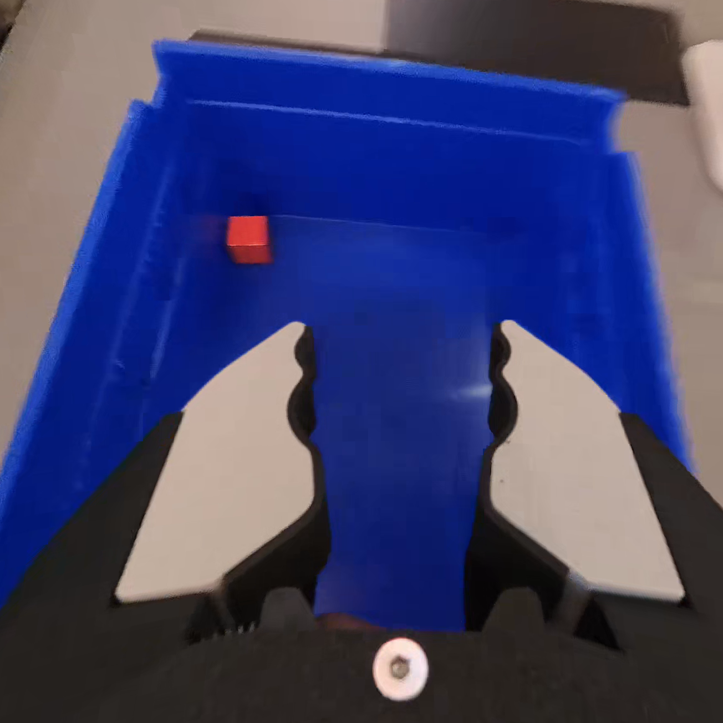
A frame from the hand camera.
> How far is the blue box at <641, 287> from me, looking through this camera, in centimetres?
About 16.4 cm
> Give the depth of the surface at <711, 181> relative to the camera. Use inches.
About 11.9 in
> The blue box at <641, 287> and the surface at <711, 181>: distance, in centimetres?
About 22.7 cm
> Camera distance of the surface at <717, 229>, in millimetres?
About 287 mm
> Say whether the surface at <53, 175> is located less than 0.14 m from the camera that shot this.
No
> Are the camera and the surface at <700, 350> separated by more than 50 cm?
No
